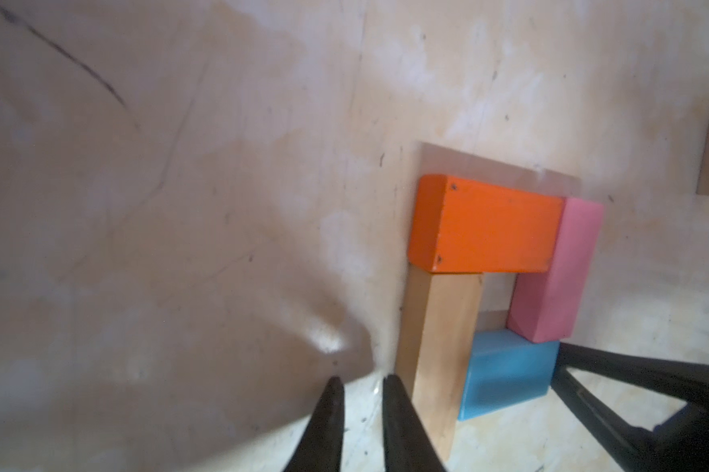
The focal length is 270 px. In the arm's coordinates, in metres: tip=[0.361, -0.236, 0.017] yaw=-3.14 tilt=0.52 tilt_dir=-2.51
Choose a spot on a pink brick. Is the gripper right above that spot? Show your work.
Pink brick: at (548, 293)
Going straight down, the gripper lands at: (354, 381)
Error right in the image: about 0.083 m
Error up in the image: about 0.025 m
Image right, in the arm's axes = (cos(yaw), sin(yaw)) = (cos(-3.14), sin(-3.14)) = (-1.000, -0.002)
Image up, in the arm's axes = (-sin(yaw), cos(yaw)) = (0.002, -1.000)
Move = error right * image right + error up * image up = 0.083 * (-1.000, -0.002) + 0.025 * (0.002, -1.000) = (-0.083, -0.025) m
New position = tip + move = (0.361, -0.236) + (-0.083, -0.025) = (0.278, -0.261) m
Length of the move = sqrt((-0.083)^2 + (-0.025)^2) = 0.087 m
Lined up (within 0.02 m)? 0.087 >= 0.02, so no
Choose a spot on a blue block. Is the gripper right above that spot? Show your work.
Blue block: at (511, 367)
Going straight down, the gripper lands at: (354, 381)
Error right in the image: about 0.067 m
Error up in the image: about -0.005 m (as if seen from straight overhead; perspective puts the point's pixel above the landing spot)
Image right, in the arm's axes = (cos(yaw), sin(yaw)) = (cos(-3.14), sin(-3.14)) = (-1.000, -0.002)
Image up, in the arm's axes = (-sin(yaw), cos(yaw)) = (0.002, -1.000)
Move = error right * image right + error up * image up = 0.067 * (-1.000, -0.002) + (-0.005) * (0.002, -1.000) = (-0.067, 0.005) m
New position = tip + move = (0.361, -0.236) + (-0.067, 0.005) = (0.294, -0.231) m
Length of the move = sqrt((-0.067)^2 + 0.005^2) = 0.067 m
Lined up (within 0.02 m)? 0.067 >= 0.02, so no
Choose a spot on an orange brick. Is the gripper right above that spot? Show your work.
Orange brick: at (484, 228)
Going straight down, the gripper lands at: (354, 381)
Error right in the image: about 0.041 m
Error up in the image: about 0.053 m
Image right, in the arm's axes = (cos(yaw), sin(yaw)) = (cos(-3.14), sin(-3.14)) = (-1.000, -0.002)
Image up, in the arm's axes = (-sin(yaw), cos(yaw)) = (0.002, -1.000)
Move = error right * image right + error up * image up = 0.041 * (-1.000, -0.002) + 0.053 * (0.002, -1.000) = (-0.041, -0.053) m
New position = tip + move = (0.361, -0.236) + (-0.041, -0.053) = (0.320, -0.289) m
Length of the move = sqrt((-0.041)^2 + (-0.053)^2) = 0.067 m
Lined up (within 0.02 m)? 0.067 >= 0.02, so no
